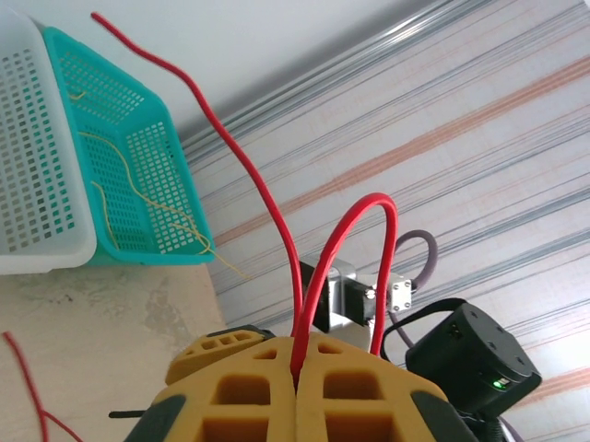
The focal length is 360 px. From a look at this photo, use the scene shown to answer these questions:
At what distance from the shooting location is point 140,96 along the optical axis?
26.33 inches

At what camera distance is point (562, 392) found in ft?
2.149

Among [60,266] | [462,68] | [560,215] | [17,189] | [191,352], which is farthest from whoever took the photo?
[462,68]

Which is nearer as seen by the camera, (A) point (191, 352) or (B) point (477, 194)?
(A) point (191, 352)

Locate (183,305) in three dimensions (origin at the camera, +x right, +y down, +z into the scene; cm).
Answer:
(-20.2, 16.3, 67.4)

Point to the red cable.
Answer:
(337, 234)

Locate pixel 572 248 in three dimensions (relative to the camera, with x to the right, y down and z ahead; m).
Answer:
(0.534, 0.056, 0.676)

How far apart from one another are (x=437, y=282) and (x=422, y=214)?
14.5 cm

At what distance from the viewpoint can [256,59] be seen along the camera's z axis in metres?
0.805

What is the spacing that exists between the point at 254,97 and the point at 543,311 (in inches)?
30.70

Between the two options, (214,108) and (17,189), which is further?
(214,108)

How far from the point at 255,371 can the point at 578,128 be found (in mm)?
865

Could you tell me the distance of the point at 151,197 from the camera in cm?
67.4

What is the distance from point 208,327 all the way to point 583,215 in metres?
0.756

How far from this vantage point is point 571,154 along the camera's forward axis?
2.270ft

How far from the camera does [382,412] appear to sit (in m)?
0.058

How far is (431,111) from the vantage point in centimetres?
77.7

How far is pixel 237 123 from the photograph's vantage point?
0.892 m
